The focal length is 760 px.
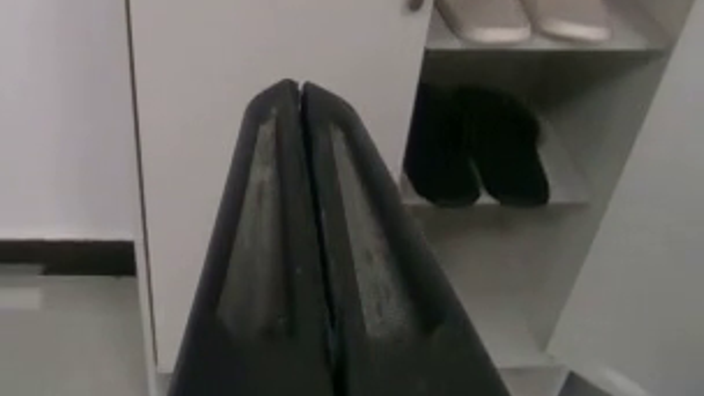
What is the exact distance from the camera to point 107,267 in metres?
1.14

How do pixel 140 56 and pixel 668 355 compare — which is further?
pixel 668 355

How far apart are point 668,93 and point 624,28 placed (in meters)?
0.07

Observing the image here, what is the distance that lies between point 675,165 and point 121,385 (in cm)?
72.9

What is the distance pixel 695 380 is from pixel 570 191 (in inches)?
9.46

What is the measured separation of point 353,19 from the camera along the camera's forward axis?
65.3 cm

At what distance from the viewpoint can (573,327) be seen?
95.0cm

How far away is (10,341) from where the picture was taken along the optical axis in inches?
40.99

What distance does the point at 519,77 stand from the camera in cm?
102.5

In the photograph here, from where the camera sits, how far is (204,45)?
658mm

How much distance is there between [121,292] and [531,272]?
1.928 feet

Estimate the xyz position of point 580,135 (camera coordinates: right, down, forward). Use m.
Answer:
(0.261, -0.075, 0.926)

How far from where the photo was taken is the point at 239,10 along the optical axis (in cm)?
63.4

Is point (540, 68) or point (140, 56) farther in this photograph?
point (540, 68)

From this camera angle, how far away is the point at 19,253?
1105 mm

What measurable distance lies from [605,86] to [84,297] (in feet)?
2.52

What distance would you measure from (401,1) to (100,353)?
2.277 feet

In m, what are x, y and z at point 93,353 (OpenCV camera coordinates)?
(-0.367, 0.221, 1.053)

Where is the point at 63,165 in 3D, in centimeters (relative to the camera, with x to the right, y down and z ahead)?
(-40.3, -4.4, 101.7)

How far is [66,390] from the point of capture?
39.63 inches
